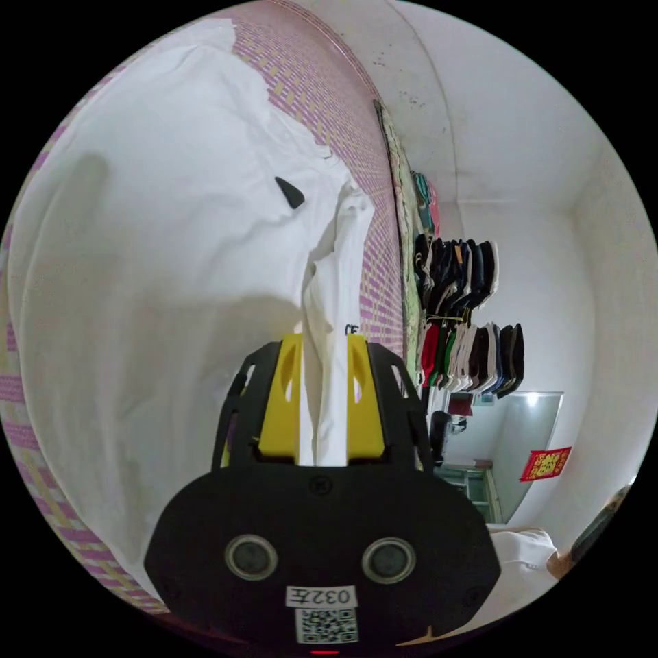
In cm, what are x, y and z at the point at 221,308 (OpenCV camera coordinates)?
(-9.5, -2.3, 14.9)

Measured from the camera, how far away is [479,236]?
72.73 inches

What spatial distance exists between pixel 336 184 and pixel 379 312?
34.7cm

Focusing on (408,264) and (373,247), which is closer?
(373,247)

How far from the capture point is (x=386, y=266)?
2.068 feet

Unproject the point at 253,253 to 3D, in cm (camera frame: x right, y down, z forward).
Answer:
(-7.8, -8.1, 17.3)

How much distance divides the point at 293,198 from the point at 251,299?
0.149 metres

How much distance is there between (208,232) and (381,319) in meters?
0.501

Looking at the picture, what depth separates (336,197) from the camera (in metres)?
0.302

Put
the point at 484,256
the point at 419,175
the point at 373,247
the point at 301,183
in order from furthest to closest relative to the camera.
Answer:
the point at 419,175 > the point at 484,256 > the point at 373,247 > the point at 301,183

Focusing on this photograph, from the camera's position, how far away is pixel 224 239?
144mm

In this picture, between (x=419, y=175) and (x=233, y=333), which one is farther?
(x=419, y=175)

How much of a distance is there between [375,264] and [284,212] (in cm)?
36.2

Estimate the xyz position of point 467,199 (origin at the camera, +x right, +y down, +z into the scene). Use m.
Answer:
(1.826, -1.821, 1.807)

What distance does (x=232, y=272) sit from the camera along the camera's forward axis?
0.155m

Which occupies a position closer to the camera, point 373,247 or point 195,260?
point 195,260

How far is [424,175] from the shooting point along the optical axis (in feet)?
5.318

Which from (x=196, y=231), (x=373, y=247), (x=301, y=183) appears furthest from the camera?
(x=373, y=247)

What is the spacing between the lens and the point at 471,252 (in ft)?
2.978

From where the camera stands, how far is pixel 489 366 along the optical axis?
770mm

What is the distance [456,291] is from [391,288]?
61.6 cm

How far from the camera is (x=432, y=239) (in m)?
0.948

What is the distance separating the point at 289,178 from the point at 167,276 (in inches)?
7.91
